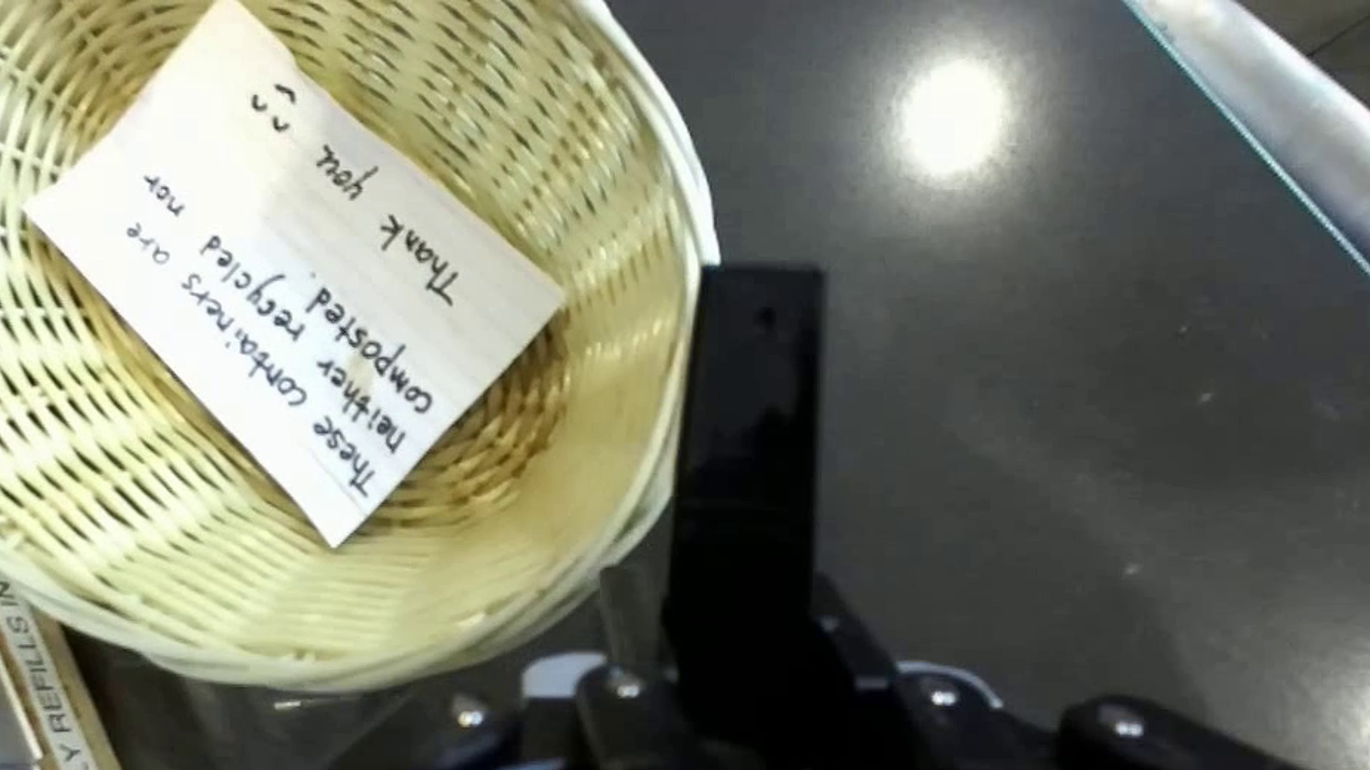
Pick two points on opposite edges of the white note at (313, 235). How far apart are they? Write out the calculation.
Real size ≈ 7.5 cm
Endpoints: (181, 379), (394, 148)
Apparent size = √((394 − 181)² + (379 − 148)²) = 314 px
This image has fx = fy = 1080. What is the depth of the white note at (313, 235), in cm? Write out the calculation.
Distance from the camera = focal length × real size / apparent size = 1080 × 7.5 / 314 = 25.8 cm
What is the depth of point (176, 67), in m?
0.272
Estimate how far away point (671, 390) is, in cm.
18.8
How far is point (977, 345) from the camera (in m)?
0.226
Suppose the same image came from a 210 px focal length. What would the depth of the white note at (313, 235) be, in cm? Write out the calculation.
Distance from the camera = focal length × real size / apparent size = 210 × 7.5 / 314 = 5.0 cm
